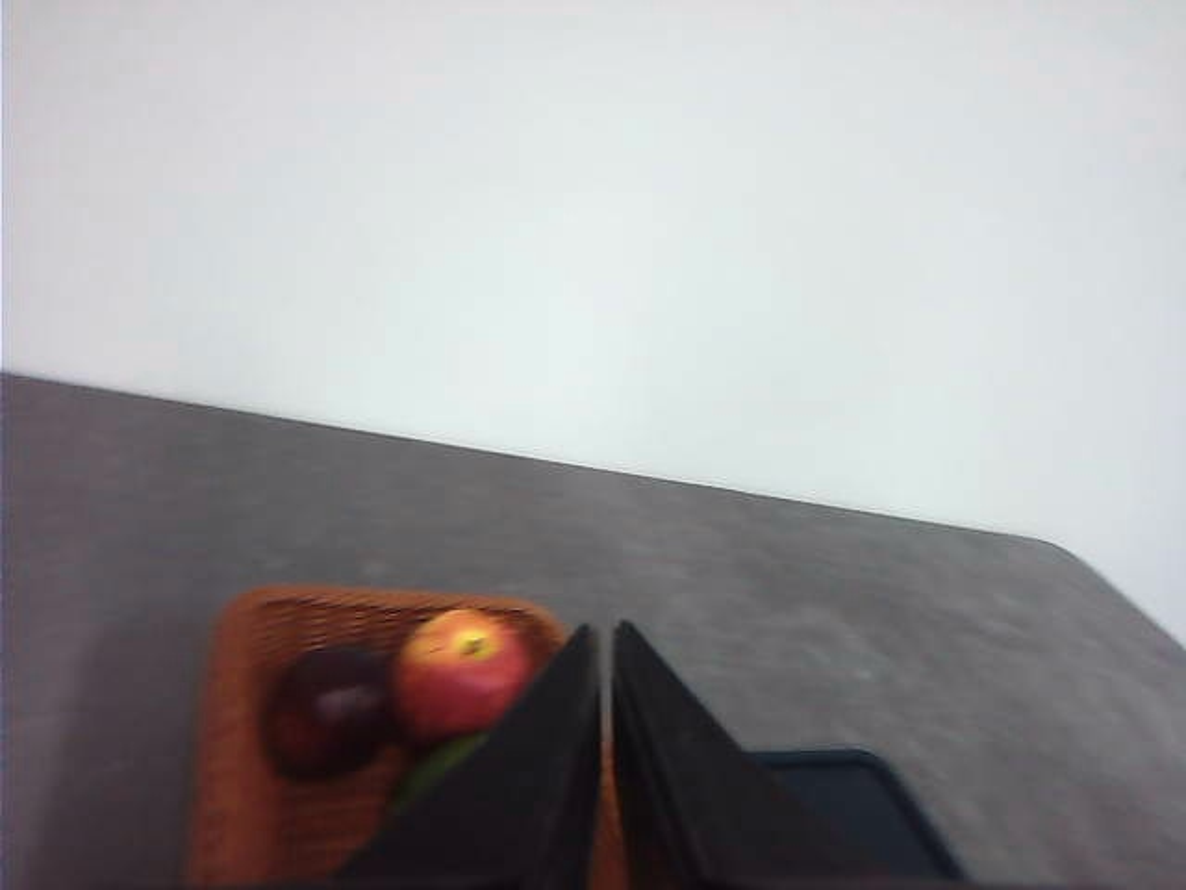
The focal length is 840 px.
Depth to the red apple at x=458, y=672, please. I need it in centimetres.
around 43.7 cm
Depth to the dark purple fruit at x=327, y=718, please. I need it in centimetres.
around 40.6 cm
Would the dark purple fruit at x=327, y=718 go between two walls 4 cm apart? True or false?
false
